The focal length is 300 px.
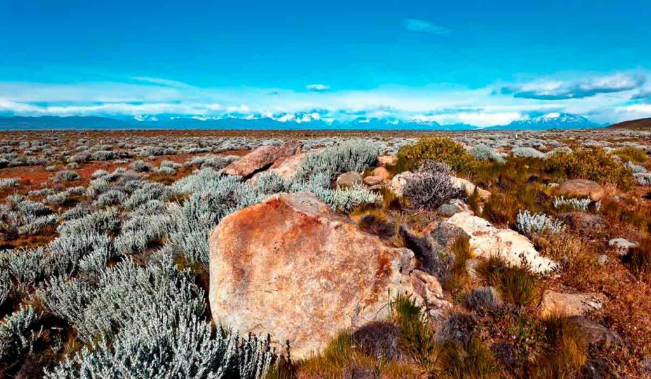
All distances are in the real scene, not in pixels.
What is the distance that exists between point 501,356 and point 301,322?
199 centimetres

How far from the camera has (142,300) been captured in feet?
11.8

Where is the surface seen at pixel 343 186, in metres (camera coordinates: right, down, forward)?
(0.53, -0.09, 8.90)

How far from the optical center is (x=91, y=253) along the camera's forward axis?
17.0 feet

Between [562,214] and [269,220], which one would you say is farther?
[562,214]

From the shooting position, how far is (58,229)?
25.4 feet

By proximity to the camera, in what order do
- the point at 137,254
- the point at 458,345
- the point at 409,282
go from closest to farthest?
1. the point at 458,345
2. the point at 409,282
3. the point at 137,254

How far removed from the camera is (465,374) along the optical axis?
2660 millimetres

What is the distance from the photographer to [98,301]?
368cm

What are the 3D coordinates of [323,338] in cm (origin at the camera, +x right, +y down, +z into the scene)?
(-2, 162, 331)

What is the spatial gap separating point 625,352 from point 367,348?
7.46ft

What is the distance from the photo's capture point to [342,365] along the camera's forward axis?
2.95 meters

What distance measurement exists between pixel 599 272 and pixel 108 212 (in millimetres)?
10427

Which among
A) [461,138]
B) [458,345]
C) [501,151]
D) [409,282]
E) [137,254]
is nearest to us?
[458,345]

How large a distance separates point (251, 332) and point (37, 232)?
8422mm

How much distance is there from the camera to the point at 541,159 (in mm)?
13398

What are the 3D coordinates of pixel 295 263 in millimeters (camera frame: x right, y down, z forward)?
(-347, 873, 3564)

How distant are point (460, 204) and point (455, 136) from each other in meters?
63.0

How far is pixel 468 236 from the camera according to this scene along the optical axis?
4781mm

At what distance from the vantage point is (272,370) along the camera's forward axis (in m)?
2.95

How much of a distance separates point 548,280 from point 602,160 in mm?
8019
